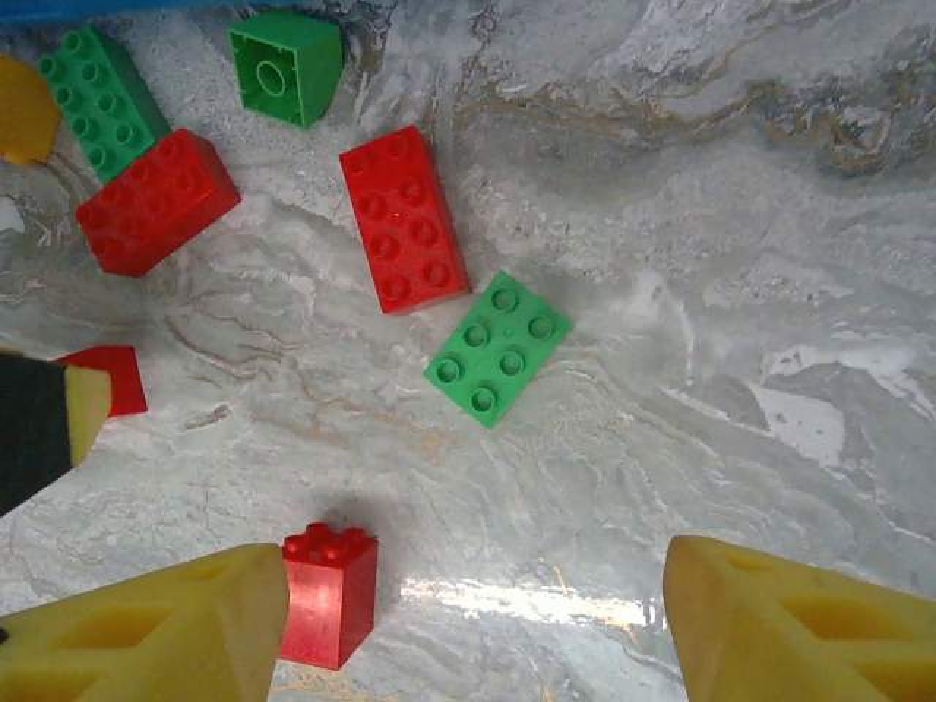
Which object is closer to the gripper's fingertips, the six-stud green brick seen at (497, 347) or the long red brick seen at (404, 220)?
six-stud green brick

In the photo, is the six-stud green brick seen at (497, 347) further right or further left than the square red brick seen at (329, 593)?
right

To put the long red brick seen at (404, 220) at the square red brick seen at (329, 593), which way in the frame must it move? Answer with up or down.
down

